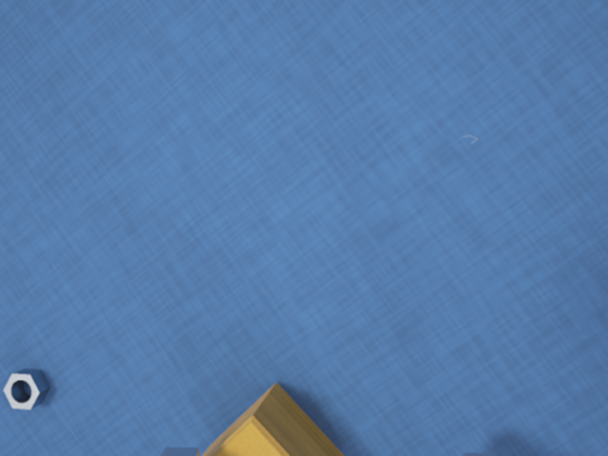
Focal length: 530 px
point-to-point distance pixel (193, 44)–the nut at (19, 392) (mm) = 144
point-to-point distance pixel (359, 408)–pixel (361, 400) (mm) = 3
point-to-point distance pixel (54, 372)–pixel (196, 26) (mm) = 138
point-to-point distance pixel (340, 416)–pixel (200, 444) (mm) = 52
